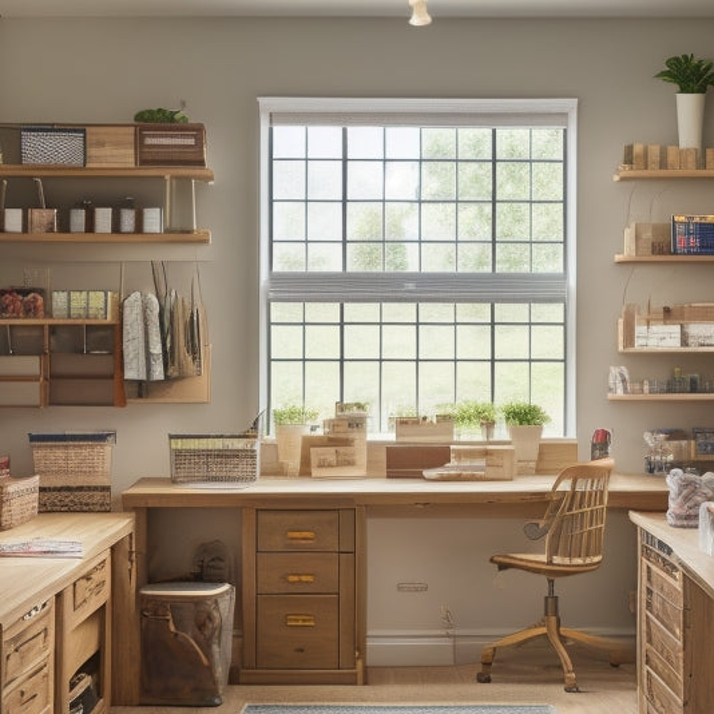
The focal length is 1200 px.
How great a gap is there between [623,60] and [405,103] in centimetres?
116

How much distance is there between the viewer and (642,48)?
20.6ft

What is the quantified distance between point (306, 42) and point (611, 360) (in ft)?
7.54

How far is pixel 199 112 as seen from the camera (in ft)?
20.7

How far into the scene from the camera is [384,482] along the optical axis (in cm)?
598

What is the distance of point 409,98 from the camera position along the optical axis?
247 inches

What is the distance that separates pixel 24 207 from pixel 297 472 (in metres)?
1.94

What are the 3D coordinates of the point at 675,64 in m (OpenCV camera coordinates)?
(1.62, -1.48, 6.09)

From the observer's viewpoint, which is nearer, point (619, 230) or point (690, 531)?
point (690, 531)

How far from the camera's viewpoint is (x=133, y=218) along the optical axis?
238 inches

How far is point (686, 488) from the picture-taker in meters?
4.54

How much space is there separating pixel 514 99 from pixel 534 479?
1.98 meters

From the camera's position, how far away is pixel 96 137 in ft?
19.8

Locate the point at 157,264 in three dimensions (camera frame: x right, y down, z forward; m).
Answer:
(-1.04, -0.48, 6.27)

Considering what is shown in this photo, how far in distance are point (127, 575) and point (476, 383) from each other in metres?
2.11

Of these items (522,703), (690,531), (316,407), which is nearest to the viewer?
(690,531)

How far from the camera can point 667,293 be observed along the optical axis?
624 centimetres

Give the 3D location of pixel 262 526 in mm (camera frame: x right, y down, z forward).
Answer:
(-448, 804, 5686)

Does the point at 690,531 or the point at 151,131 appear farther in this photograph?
the point at 151,131

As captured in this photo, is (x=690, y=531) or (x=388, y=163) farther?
(x=388, y=163)

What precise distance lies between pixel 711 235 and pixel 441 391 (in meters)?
1.61

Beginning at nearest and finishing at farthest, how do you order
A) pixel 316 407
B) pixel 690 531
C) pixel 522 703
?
pixel 690 531, pixel 522 703, pixel 316 407

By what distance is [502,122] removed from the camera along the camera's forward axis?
20.8ft
